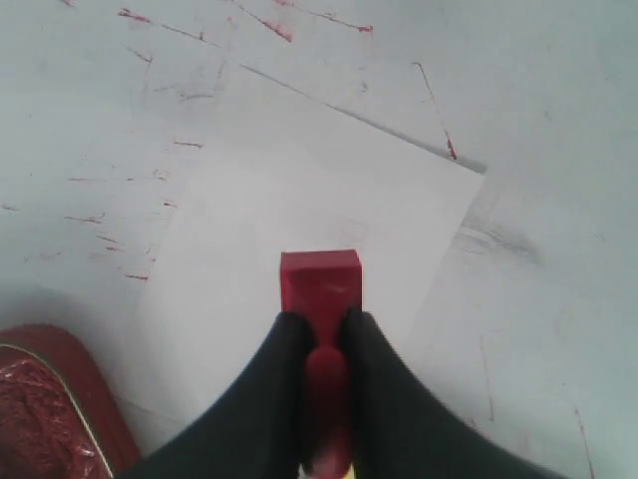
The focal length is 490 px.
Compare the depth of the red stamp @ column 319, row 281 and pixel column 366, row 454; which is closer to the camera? That would be pixel column 366, row 454.
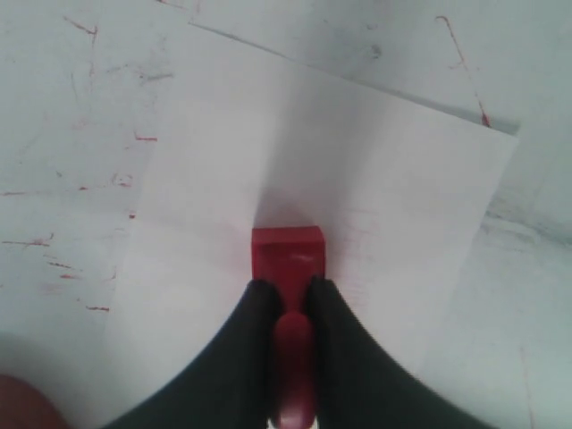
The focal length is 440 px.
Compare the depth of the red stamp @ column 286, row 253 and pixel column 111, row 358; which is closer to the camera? That would be the red stamp @ column 286, row 253.
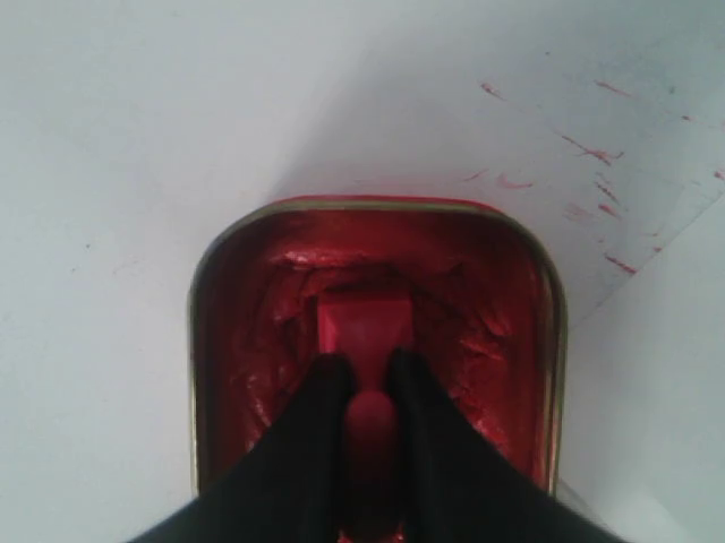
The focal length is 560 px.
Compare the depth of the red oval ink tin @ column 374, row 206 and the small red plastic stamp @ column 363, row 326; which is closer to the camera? That would be the small red plastic stamp.
